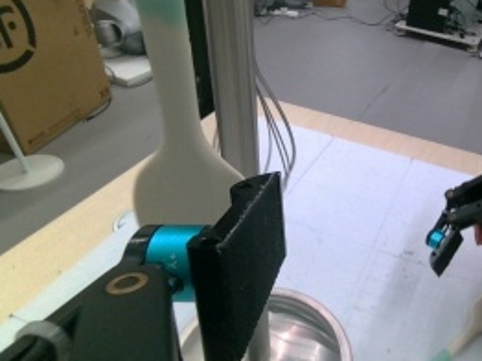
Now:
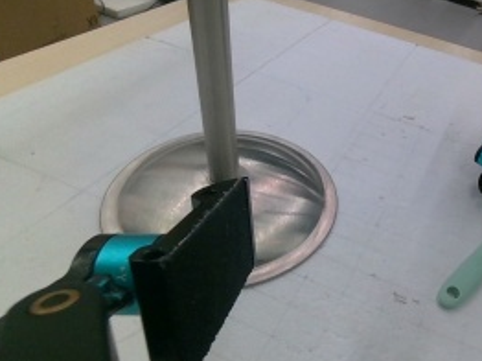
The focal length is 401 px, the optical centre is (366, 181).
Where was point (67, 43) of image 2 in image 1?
[106, 191]
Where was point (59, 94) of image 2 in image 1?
[110, 263]
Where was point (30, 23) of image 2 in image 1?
[48, 103]
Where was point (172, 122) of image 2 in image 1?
hidden
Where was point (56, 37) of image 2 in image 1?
[71, 113]
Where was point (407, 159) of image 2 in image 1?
[409, 302]
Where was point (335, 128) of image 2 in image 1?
[345, 272]
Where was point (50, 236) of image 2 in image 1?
out of view
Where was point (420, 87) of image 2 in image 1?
[417, 212]
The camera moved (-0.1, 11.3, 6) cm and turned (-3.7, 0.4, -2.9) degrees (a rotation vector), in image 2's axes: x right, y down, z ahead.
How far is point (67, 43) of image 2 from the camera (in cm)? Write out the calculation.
Match in image 1: (106, 191)
Lens distortion: small
Without the rotation = (106, 191) rotated by (3.7, -0.4, 2.9) degrees = (102, 152)
Parallax in y = 152 - 43 = 109 px
Pixels from centre = 152 - 181 = -29 px
Depth = (focal length * move down - pixels from centre * move ahead) / parallax = (401 * 11.3 - (-29) * 6) / 109 = (4531.3 - (-174)) / 109 = 4705.3 / 109 = 43.2 cm
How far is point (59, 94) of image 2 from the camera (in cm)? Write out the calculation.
Match in image 1: (110, 263)
Lens distortion: small
Without the rotation = (110, 263) rotated by (3.7, -0.4, 2.9) degrees = (105, 224)
Parallax in y = 224 - 94 = 130 px
Pixels from centre = 224 - 181 = 43 px
Depth = (focal length * move down - pixels from centre * move ahead) / parallax = (401 * 11.3 - 43 * 6) / 130 = (4531.3 - 258) / 130 = 4273.3 / 130 = 32.9 cm
